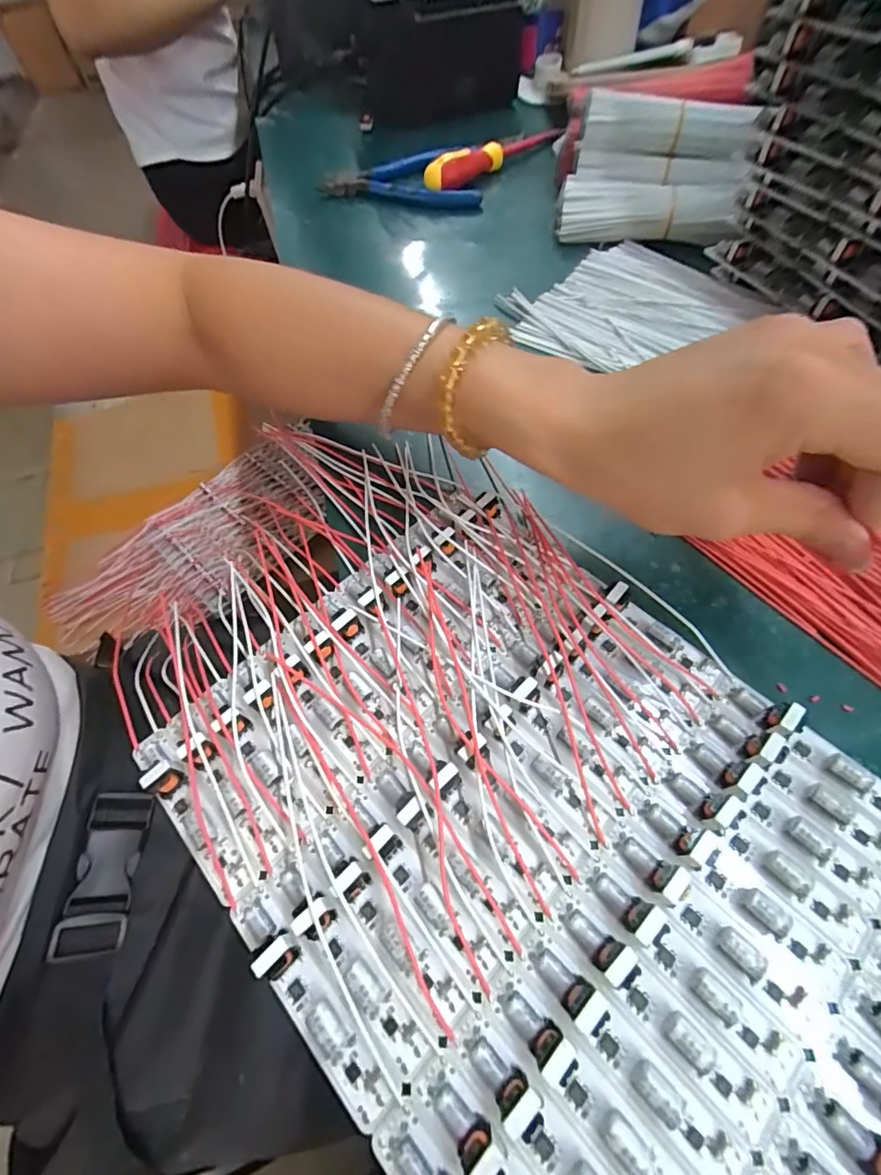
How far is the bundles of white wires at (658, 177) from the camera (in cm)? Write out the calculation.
Opposite edges: (561, 183), (746, 182)
Physical size ≈ 12.8 cm
Size in pixels = √((746 − 561)² + (183 − 182)²) = 185 px
Focal length ≈ 490 px
Depth = focal length × physical size / size in pixels = 490 × 12.8 / 185 = 33.9 cm
